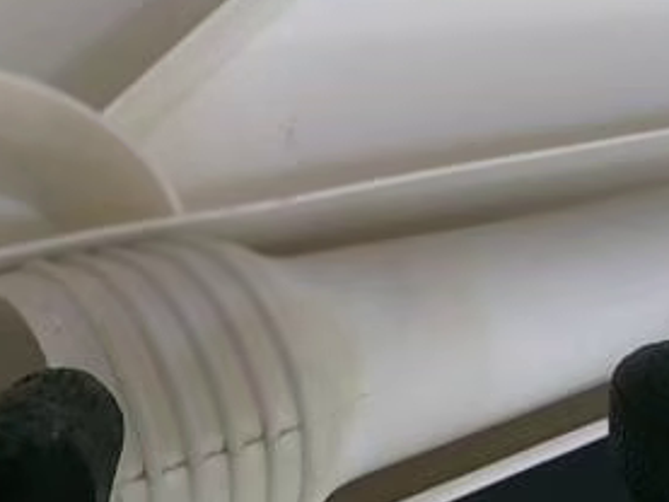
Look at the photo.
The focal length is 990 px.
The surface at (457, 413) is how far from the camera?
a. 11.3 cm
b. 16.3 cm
b. 16.3 cm
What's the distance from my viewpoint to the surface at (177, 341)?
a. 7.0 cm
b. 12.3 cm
b. 12.3 cm
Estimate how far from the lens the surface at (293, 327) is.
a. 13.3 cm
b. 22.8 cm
a. 13.3 cm
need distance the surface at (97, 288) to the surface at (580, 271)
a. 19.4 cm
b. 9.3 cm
b. 9.3 cm
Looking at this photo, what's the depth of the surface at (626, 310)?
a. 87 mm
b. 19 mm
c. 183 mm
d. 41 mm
c. 183 mm
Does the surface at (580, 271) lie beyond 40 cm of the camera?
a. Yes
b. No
b. No
